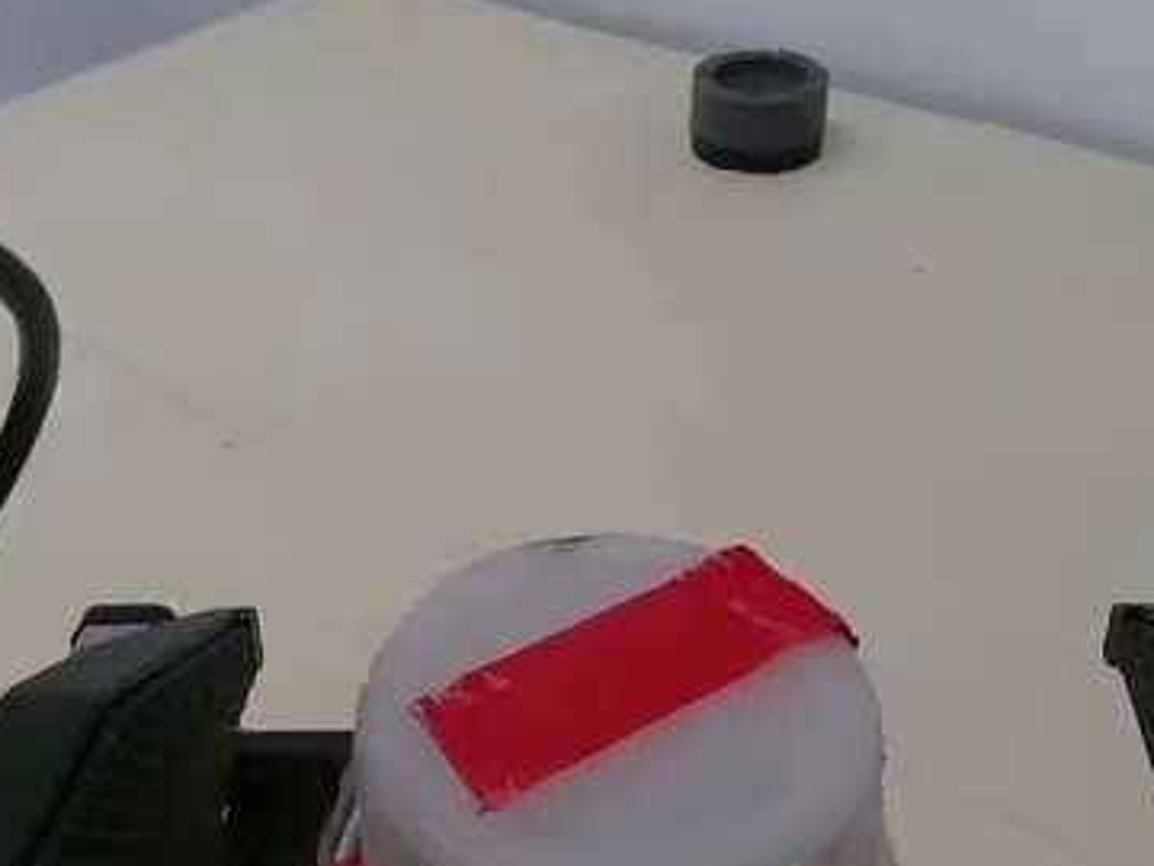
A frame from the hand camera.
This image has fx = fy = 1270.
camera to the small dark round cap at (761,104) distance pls Approximately 56.0 centimetres.
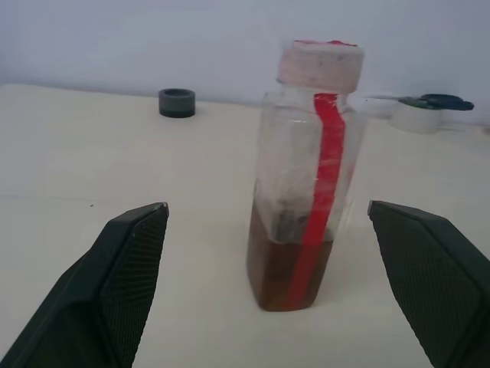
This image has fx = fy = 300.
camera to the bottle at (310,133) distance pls Approximately 13.7 centimetres.
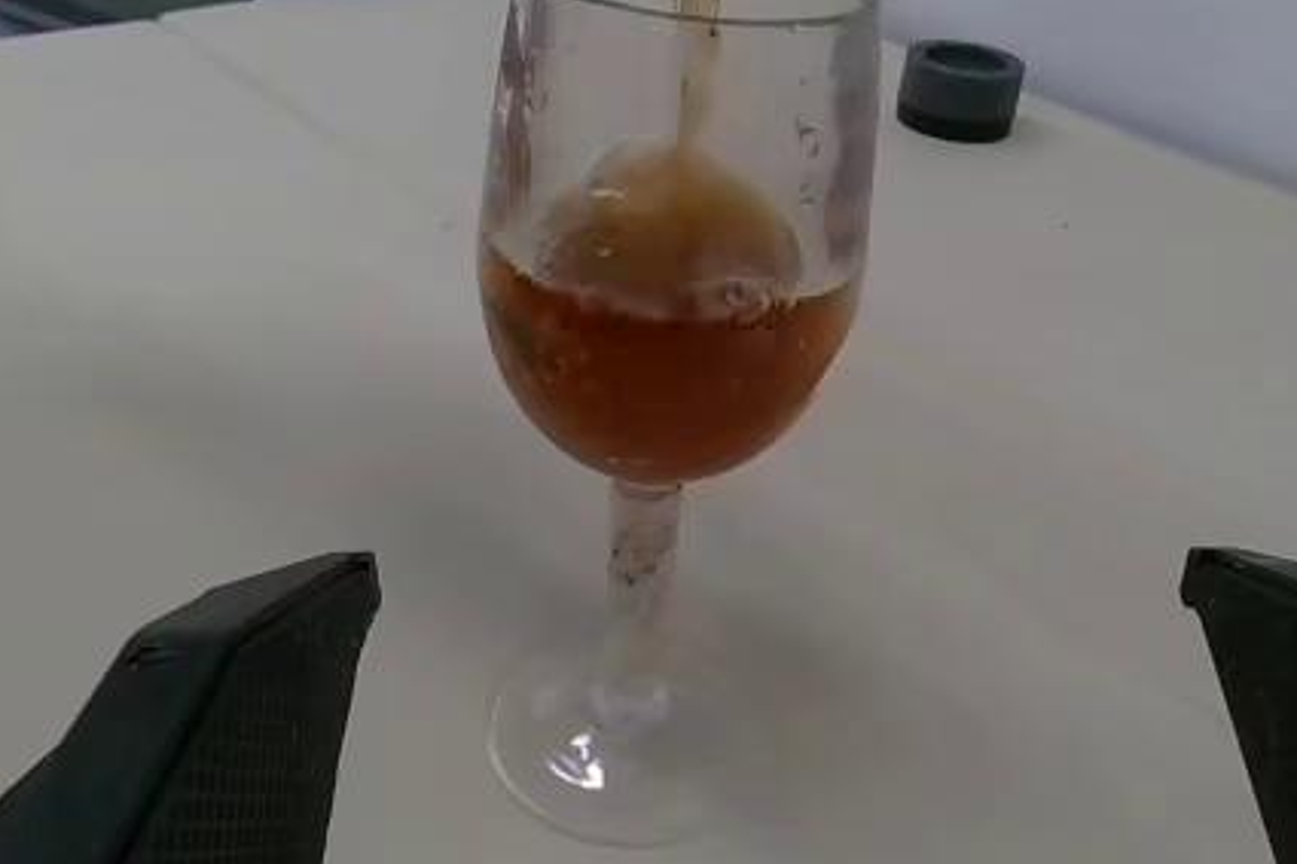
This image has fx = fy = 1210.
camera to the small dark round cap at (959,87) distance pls Approximately 61.4 centimetres.
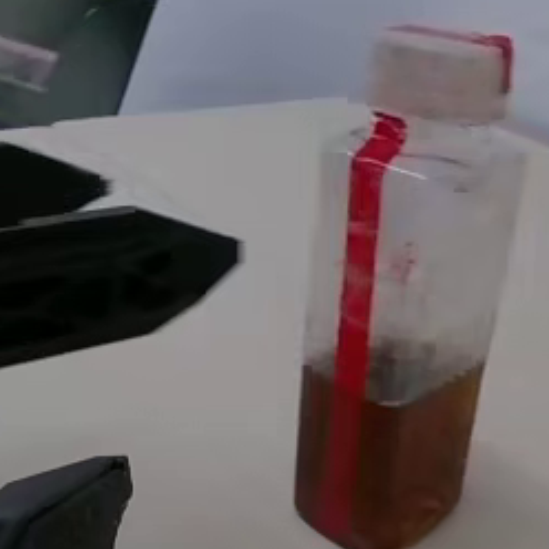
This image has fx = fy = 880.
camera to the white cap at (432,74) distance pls Approximately 21.4 centimetres.
